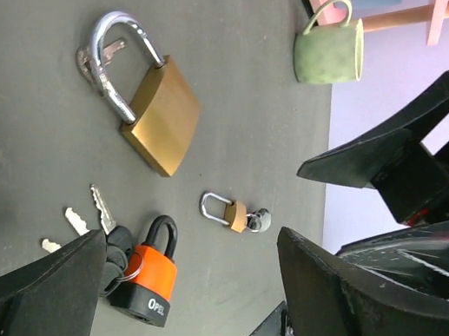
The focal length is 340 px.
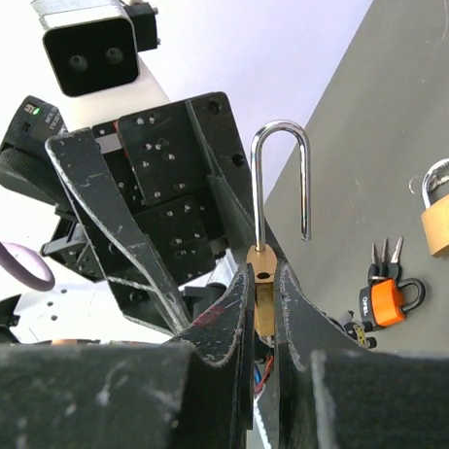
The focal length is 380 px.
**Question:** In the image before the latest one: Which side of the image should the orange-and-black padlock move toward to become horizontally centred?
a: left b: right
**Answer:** b

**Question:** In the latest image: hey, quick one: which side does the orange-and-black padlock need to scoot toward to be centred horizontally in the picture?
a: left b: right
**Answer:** a

